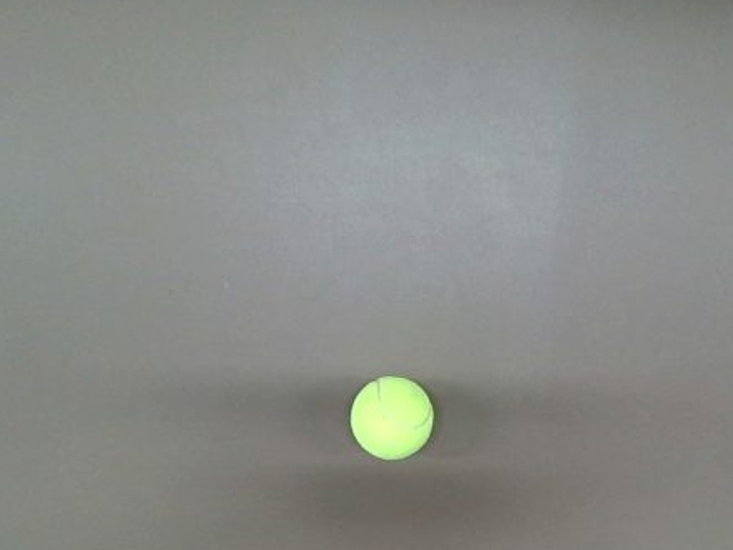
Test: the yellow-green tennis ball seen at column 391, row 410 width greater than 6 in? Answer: No.
